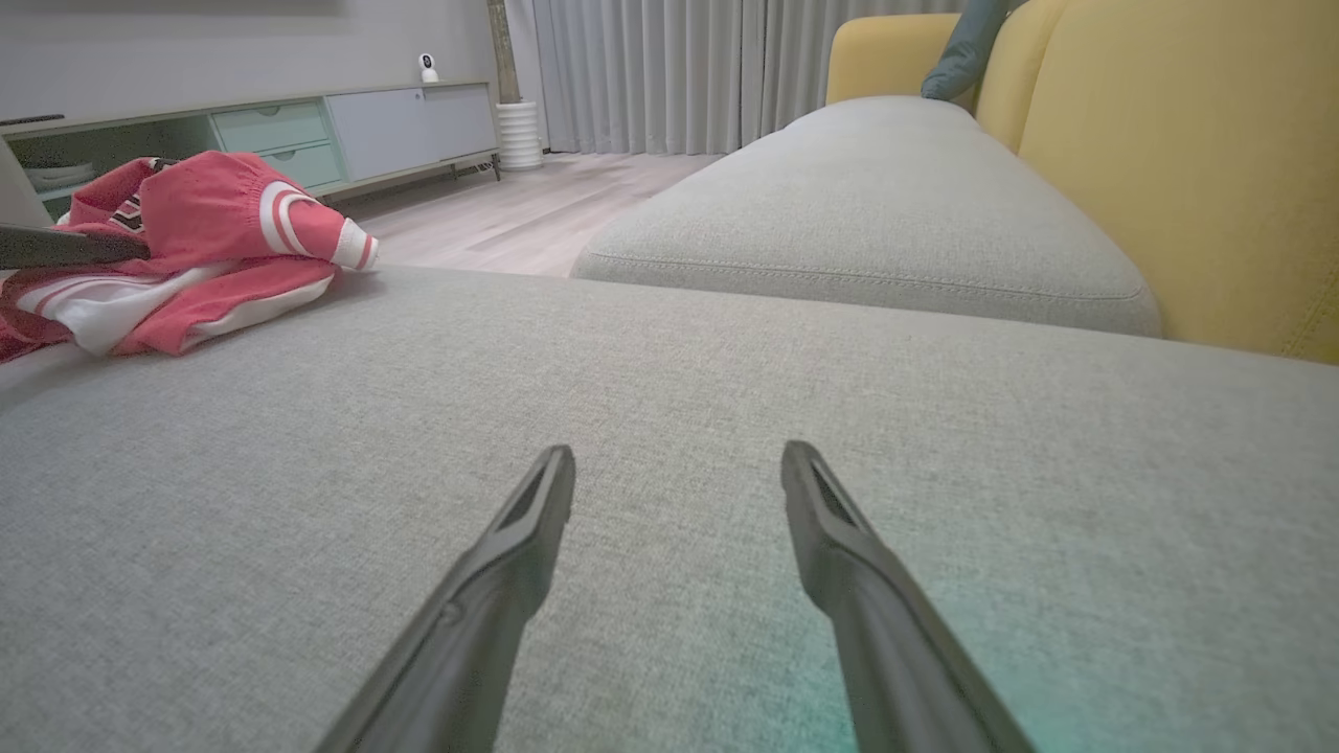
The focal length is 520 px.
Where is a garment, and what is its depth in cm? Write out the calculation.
Pixel: (200, 251)
Edge pixels: (173, 163), (193, 346)
Apparent size = √((193 - 173)² + (346 - 163)²) = 184 px
Actual size ≈ 9.8 cm
Distance = focal length · actual size / apparent size = 520 · 9.8 / 184 = 27.7 cm
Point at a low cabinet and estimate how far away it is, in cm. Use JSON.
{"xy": [315, 130], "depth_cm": 195.2}
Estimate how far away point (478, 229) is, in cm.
201.4
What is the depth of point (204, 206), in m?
0.267
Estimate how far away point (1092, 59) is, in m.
0.758
